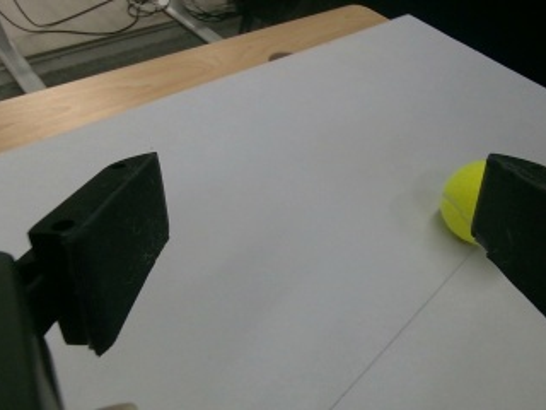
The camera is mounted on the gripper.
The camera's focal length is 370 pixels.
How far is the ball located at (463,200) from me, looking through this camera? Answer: 26.2 cm
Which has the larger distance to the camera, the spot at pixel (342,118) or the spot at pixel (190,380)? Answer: the spot at pixel (342,118)
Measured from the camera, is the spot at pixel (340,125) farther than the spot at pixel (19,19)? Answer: no
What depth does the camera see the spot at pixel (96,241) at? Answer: 7.1 cm
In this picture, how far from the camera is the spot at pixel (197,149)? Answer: 33.1 cm
